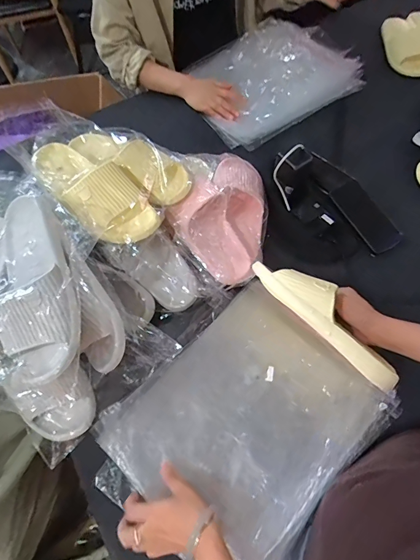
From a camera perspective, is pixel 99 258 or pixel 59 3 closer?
pixel 99 258

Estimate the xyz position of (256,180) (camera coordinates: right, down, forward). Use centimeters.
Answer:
(9.7, -20.5, 72.7)

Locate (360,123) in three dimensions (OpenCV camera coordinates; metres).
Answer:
(0.377, -0.391, 0.880)

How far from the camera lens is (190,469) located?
1.755 feet

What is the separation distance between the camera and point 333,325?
0.445 metres

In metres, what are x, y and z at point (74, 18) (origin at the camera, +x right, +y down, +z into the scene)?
(-0.807, -1.561, 2.096)

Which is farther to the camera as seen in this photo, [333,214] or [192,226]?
[333,214]

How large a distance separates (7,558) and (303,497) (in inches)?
19.30

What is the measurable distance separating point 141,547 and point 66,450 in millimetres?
191

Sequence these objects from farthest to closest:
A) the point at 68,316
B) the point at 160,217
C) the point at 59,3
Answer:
the point at 59,3
the point at 160,217
the point at 68,316

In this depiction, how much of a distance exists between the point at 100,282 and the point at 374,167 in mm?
686

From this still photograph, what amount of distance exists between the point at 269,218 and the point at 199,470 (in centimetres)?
47.6

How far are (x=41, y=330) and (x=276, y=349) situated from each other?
376 mm

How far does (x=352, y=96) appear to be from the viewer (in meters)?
0.922

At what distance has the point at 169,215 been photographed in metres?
0.671

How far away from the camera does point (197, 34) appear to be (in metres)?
1.039

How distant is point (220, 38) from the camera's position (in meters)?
1.078

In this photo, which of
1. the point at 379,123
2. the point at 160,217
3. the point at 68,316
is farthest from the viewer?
the point at 379,123

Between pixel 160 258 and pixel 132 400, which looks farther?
pixel 160 258

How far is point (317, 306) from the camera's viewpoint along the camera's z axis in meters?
0.453

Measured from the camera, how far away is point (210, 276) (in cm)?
64.8

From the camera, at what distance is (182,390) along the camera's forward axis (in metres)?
0.582

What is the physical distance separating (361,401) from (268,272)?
27.4cm
